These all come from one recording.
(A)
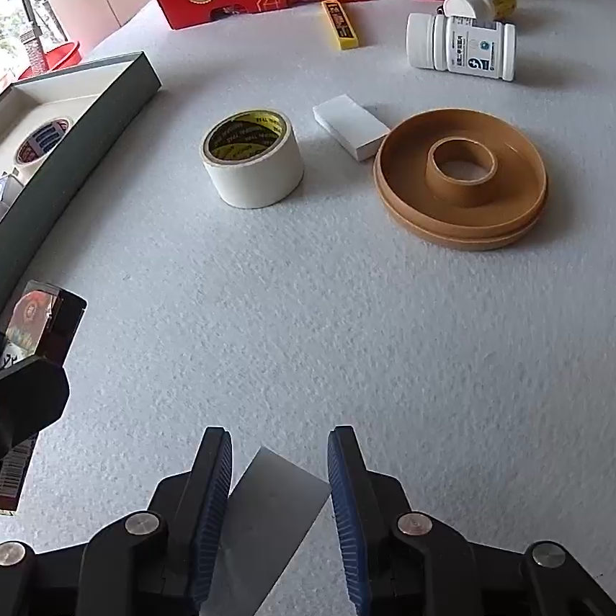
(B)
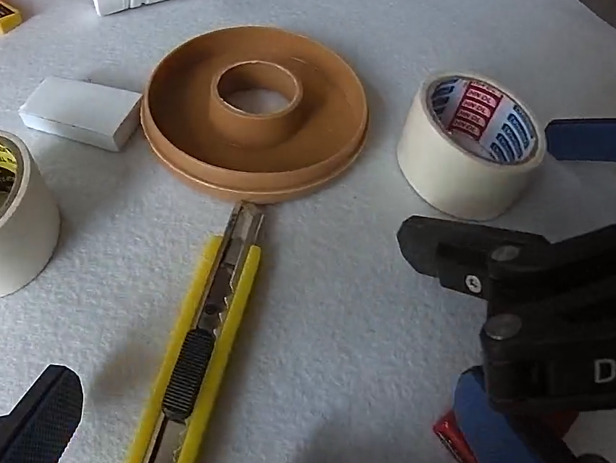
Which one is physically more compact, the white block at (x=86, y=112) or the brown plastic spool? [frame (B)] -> the white block
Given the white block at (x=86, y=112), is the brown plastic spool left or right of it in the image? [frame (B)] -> right
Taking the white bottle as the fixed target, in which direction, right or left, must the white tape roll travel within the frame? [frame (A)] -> right
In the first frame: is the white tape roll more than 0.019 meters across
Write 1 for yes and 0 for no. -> 1
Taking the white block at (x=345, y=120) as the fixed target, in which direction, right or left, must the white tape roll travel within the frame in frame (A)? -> right
